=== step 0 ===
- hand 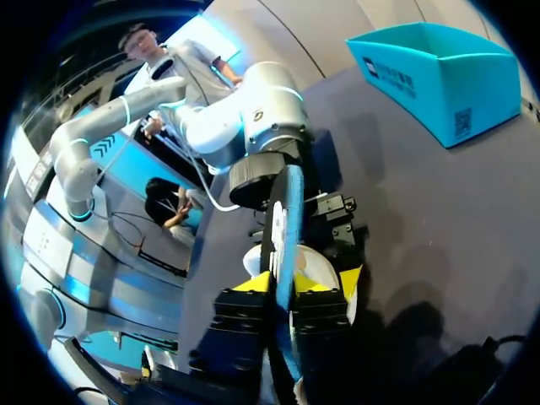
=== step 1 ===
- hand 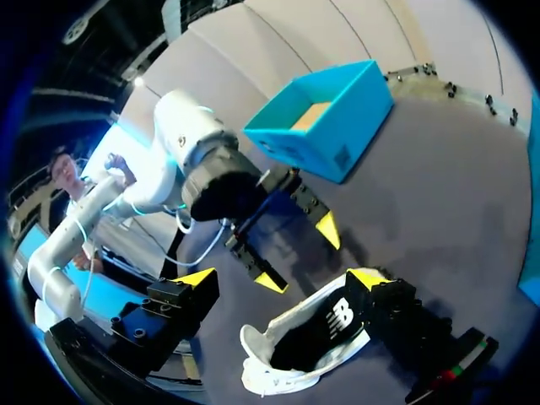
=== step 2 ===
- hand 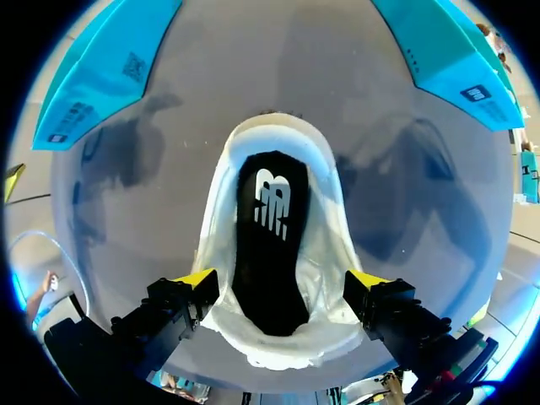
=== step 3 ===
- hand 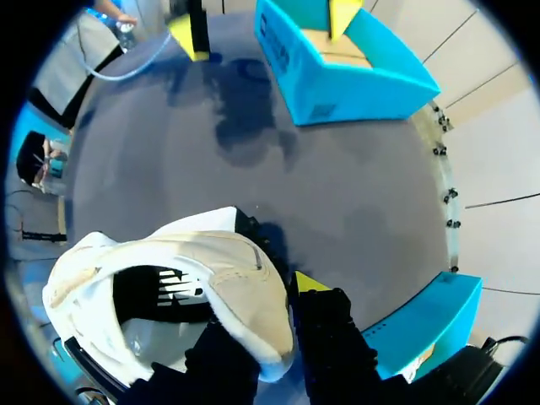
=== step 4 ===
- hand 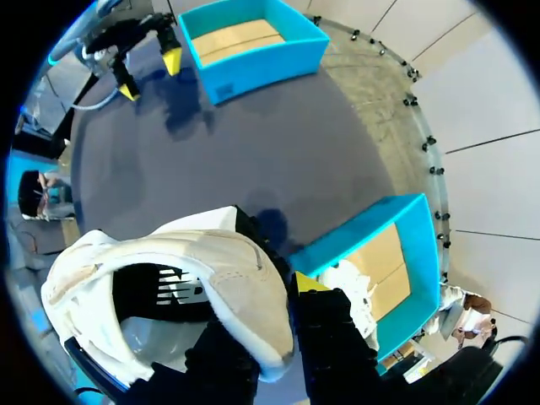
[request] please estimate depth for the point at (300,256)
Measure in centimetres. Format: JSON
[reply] {"result_cm": 34.8}
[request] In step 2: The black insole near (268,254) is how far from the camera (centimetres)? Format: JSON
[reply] {"result_cm": 15.2}
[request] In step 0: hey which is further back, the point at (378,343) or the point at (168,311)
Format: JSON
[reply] {"result": "point at (168,311)"}
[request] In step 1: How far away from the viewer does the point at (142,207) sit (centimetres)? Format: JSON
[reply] {"result_cm": 37.4}
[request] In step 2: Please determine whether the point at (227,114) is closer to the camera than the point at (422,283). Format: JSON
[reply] {"result": true}
